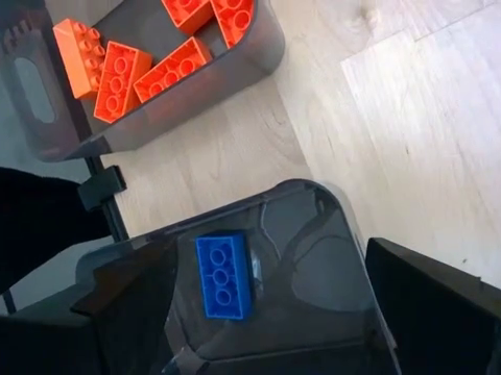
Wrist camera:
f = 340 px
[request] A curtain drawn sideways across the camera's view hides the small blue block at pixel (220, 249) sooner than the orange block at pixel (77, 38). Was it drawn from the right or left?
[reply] right
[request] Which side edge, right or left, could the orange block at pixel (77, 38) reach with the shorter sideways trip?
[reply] left
